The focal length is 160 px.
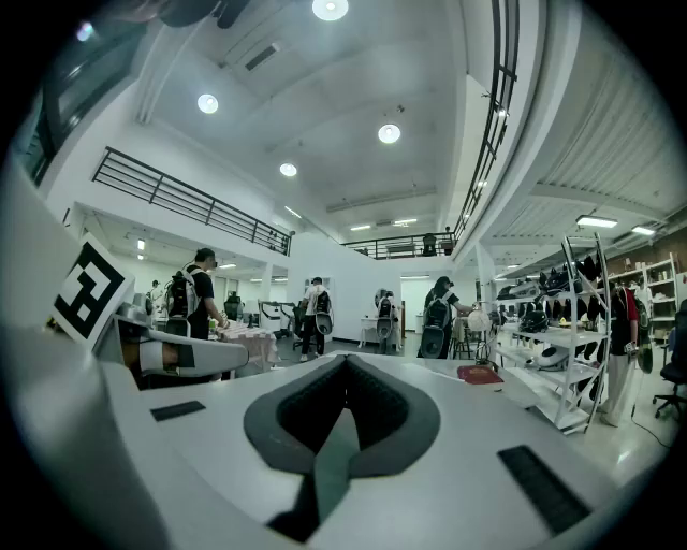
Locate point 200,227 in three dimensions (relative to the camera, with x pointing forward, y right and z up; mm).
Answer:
(3007, -3531, 1185)

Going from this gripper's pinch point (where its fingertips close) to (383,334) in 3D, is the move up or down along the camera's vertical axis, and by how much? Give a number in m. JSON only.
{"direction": "down", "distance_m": 1.180}

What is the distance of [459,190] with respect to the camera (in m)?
4.747

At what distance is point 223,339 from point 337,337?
352.6 centimetres

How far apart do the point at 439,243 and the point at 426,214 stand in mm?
3291

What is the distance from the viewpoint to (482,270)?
252.2cm

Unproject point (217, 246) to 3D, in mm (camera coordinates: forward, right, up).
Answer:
(3441, -3303, 761)

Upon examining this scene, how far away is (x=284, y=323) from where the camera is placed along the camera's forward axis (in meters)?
4.671

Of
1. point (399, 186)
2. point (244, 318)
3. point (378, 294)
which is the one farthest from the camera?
point (399, 186)

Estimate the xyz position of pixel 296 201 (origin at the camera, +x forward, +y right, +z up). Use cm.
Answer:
(655.2, -219.4, 329.4)

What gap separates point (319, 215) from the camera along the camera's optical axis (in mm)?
7917

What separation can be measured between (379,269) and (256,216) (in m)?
4.360

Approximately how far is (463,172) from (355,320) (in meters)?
5.691

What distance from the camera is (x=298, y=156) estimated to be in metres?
4.609

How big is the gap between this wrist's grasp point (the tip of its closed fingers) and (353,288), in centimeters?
449.9

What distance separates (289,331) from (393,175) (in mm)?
6702

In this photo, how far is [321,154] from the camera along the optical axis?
4604 millimetres

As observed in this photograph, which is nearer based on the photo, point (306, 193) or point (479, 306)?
point (479, 306)

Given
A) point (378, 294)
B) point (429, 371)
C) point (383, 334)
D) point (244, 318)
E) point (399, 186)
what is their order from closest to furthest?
point (429, 371)
point (244, 318)
point (383, 334)
point (378, 294)
point (399, 186)

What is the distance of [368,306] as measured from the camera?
4363mm

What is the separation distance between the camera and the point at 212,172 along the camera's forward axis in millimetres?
3228

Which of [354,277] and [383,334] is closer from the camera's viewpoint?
[383,334]

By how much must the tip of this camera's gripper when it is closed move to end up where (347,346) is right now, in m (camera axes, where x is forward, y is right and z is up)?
(3.845, 0.021, -1.752)

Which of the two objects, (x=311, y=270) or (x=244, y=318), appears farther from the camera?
(x=311, y=270)

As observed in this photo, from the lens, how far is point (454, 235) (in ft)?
16.984

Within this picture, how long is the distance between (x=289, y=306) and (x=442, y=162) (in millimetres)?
7085

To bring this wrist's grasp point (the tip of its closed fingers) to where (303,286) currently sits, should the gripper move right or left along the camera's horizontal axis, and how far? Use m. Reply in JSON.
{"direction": "left", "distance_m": 1.428}
